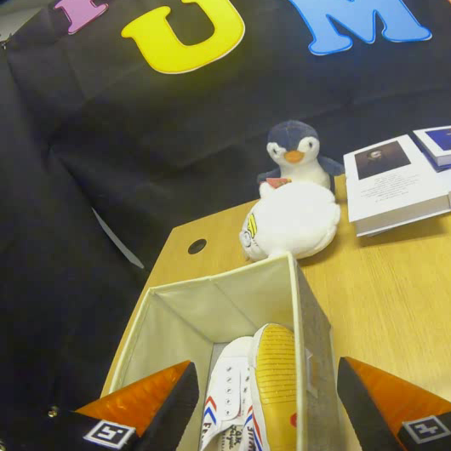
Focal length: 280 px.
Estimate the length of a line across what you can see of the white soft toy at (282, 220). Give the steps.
Actual span ≈ 17.1 cm
Endpoints: (243, 223), (339, 217)
Apparent span = √((339 - 243)² + (223 - 217)²) = 96 px
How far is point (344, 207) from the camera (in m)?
0.559
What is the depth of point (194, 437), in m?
0.297
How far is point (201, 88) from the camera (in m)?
0.607
